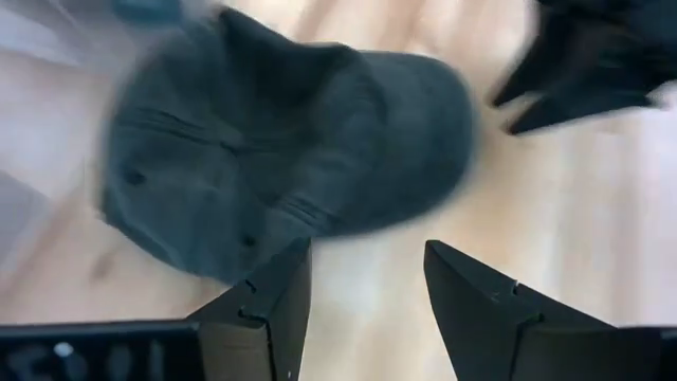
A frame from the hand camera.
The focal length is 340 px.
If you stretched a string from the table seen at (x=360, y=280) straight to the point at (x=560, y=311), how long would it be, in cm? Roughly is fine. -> Looks like 22 cm.
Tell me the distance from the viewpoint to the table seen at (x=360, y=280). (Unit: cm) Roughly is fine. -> It's about 28 cm away.
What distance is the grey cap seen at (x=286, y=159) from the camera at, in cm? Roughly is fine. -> About 27 cm.
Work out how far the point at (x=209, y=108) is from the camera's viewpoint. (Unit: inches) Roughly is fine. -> Close to 11 in.
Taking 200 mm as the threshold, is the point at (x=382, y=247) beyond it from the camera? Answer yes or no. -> yes
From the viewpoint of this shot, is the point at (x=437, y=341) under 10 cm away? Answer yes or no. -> no
